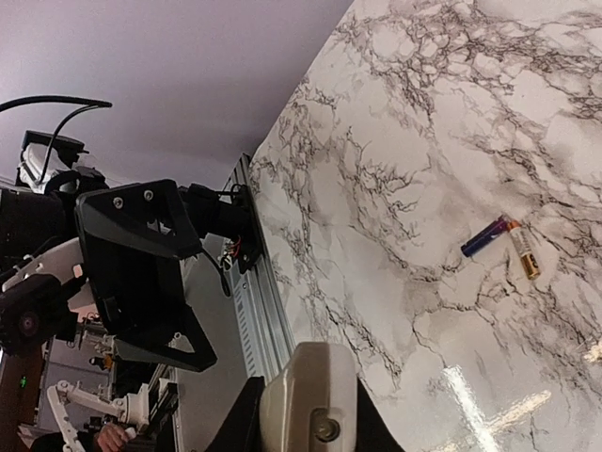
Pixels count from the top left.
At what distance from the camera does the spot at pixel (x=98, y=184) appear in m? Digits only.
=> 0.294
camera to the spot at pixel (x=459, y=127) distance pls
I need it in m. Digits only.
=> 0.262
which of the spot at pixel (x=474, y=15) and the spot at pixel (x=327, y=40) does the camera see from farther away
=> spot at pixel (x=327, y=40)
